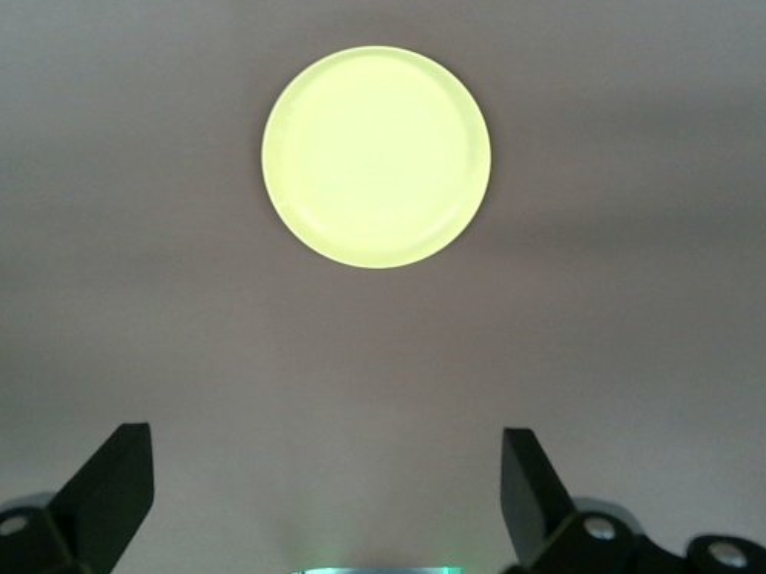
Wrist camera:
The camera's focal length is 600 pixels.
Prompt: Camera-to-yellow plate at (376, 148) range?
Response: Around 19.5 inches.

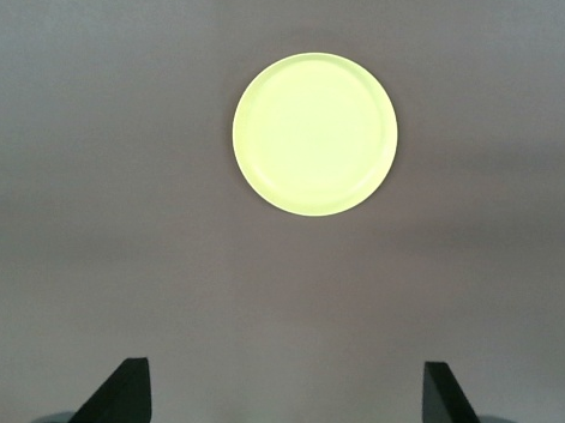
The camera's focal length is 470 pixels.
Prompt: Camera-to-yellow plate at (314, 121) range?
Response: Around 21.0 inches.

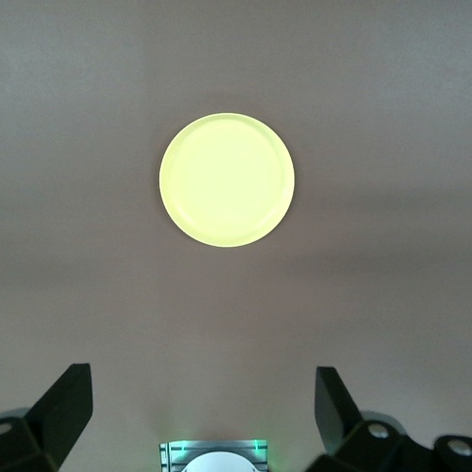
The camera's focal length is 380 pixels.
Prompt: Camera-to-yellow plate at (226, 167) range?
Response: Around 20.9 inches.

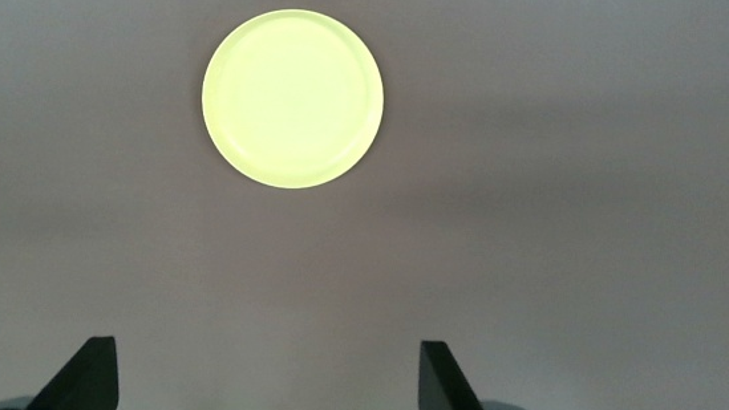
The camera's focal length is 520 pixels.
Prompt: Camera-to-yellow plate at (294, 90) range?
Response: Around 21.2 inches.

